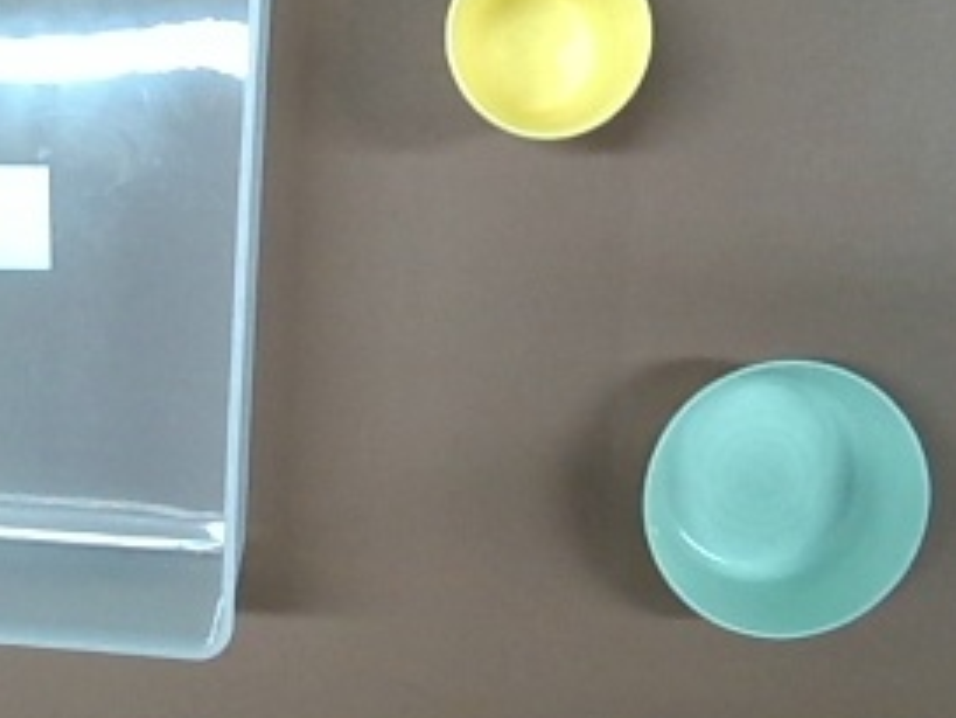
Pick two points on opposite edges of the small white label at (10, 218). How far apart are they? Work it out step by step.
Actual size: about 4.5 cm
Edges: (10, 166), (10, 267)
Size in the image = 267 - 166 = 101 px
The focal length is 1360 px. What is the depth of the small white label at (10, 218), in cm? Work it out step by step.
Depth = focal length * actual size / size in the image = 1360 * 4.5 / 101 = 60.6 cm
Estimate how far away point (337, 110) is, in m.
0.593
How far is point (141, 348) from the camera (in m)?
0.608
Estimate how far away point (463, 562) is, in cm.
61.8
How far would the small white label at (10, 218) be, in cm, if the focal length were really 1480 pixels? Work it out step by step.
Depth = focal length * actual size / size in the image = 1480 * 4.5 / 101 = 65.9 cm
